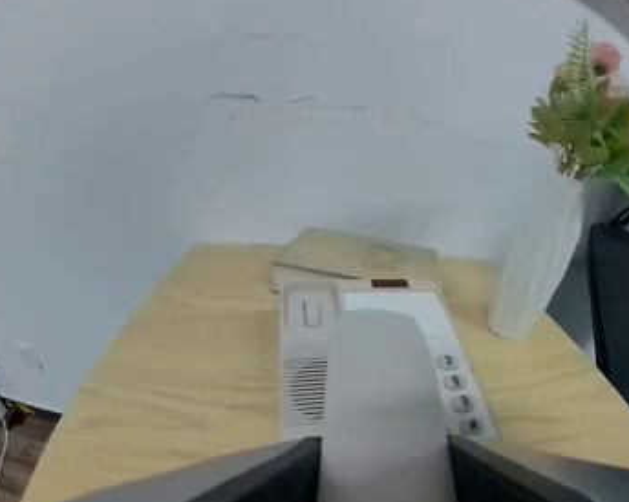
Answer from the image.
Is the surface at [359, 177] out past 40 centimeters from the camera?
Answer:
Yes
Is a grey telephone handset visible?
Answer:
Yes
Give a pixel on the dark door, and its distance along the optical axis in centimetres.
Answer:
I can't see the dark door here.
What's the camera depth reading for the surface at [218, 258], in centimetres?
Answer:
Roughly 47.5 centimeters
